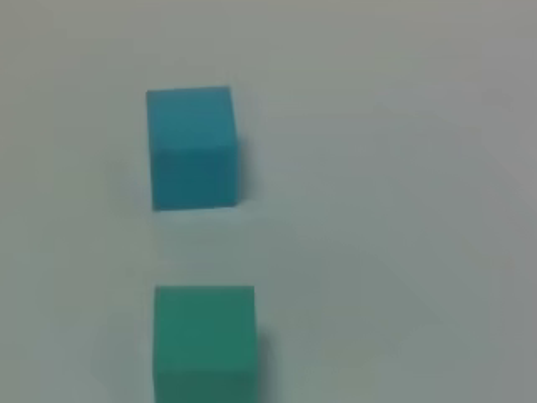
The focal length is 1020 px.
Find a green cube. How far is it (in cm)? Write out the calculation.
Pixel: (206, 351)
Endpoints: (153, 354), (258, 354)
Apparent span = 258 − 153 = 105 px
Actual span ≈ 4.0 cm
Distance = focal length × actual span ÷ apparent span = 1020 × 4.0 ÷ 105 = 38.9 cm
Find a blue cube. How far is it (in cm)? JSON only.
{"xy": [193, 146], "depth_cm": 45.6}
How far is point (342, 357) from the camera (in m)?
0.43
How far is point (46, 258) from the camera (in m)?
0.47
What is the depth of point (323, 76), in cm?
54.9
